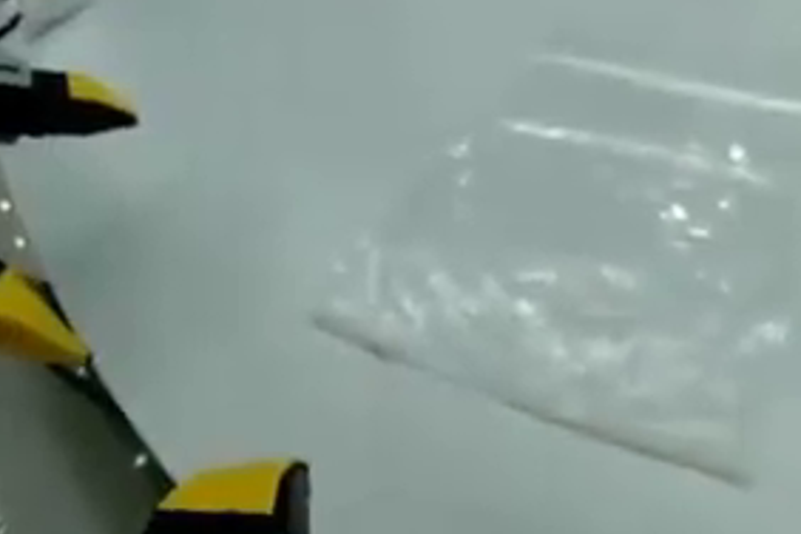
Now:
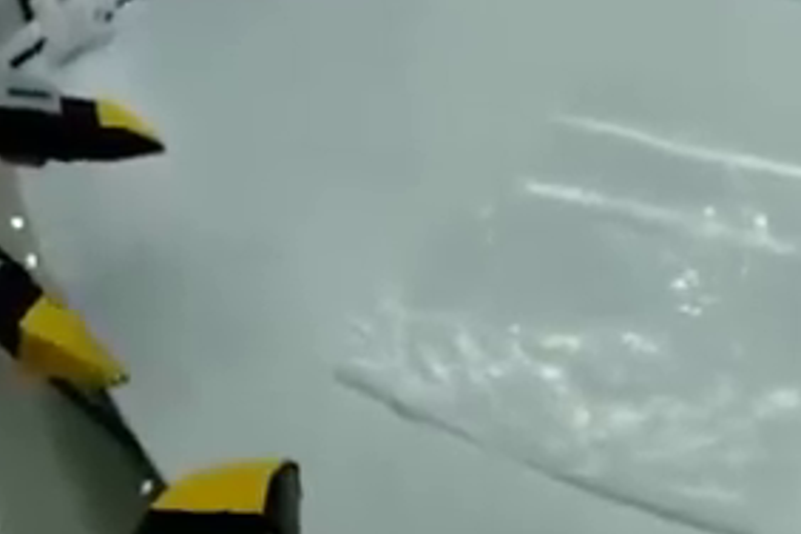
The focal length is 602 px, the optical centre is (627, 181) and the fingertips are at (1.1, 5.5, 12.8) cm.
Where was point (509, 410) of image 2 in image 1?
[485, 347]
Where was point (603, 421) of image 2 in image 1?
[581, 356]
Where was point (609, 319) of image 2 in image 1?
[586, 252]
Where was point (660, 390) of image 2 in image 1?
[639, 324]
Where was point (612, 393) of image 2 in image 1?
[590, 327]
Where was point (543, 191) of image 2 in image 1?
[522, 130]
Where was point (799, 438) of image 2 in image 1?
[783, 373]
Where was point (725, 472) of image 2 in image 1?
[709, 408]
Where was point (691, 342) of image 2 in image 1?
[671, 274]
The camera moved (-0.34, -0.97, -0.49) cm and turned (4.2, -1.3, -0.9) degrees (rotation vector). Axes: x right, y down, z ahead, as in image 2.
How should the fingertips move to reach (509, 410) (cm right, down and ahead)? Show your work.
Same point in image 1: (485, 347)
Lens distortion: too large to triangulate
Depth ≈ 19.9 cm
Right of the camera ≈ -4.2 cm
Down from the camera ≈ 8.1 cm
Offset = (right, down, depth) − fingertips = (-4.2, 8.1, 19.9) − (1.1, 5.5, 12.8) = (-5.3, 2.6, 7.1) cm
Would closing now pinch that exact spot? no
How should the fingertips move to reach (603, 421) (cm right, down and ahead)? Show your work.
Same point in image 1: (581, 356)
Lens distortion: too large to triangulate
Depth ≈ 19.6 cm
Right of the camera ≈ -0.8 cm
Down from the camera ≈ 8.3 cm
Offset = (right, down, depth) − fingertips = (-0.8, 8.3, 19.6) − (1.1, 5.5, 12.8) = (-1.9, 2.8, 6.8) cm
Would closing now pinch that exact spot? no
